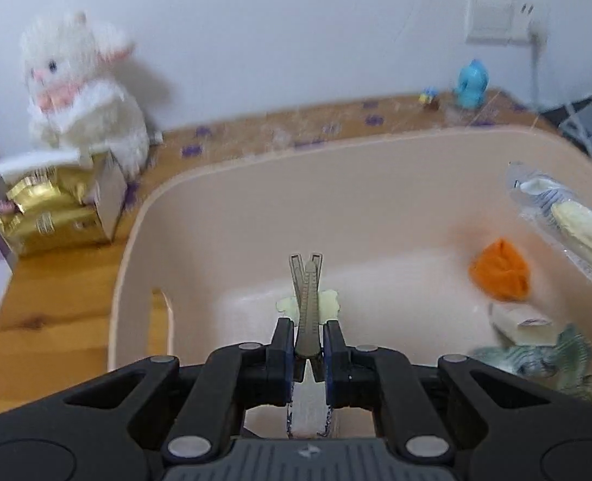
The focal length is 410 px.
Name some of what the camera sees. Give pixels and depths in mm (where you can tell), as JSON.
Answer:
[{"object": "gold box", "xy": [48, 214], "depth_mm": 368}, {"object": "small white packet", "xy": [523, 330], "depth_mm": 245}, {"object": "pink plastic bin", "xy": [128, 257], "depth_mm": 197}, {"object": "blue figurine", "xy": [471, 83], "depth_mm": 527}, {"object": "white plush lamb", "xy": [80, 94], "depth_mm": 399}, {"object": "grey hair clip", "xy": [305, 305]}]

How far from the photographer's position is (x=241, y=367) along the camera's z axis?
97mm

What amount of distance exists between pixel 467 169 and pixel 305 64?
1.160ft

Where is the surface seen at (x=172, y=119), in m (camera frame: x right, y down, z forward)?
(-0.185, -0.179, 0.567)

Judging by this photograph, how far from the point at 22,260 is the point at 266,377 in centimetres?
42.3

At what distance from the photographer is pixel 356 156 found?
26.4cm

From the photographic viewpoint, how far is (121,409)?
70 mm

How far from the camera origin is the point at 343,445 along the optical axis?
61mm

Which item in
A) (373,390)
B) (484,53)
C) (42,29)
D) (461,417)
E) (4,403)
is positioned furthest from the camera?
(484,53)

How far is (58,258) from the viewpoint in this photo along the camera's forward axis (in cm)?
38.6

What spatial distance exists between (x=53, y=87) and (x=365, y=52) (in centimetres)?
43.0

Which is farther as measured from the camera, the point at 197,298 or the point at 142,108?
the point at 142,108

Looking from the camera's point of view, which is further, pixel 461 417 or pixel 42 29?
pixel 42 29

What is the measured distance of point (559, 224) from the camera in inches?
5.86

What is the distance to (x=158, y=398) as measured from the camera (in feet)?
0.262

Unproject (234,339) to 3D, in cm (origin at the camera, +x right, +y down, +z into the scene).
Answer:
(-4.6, 7.4, 29.7)

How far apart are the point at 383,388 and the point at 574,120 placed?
72.6 cm

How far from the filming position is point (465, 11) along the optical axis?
0.521 m
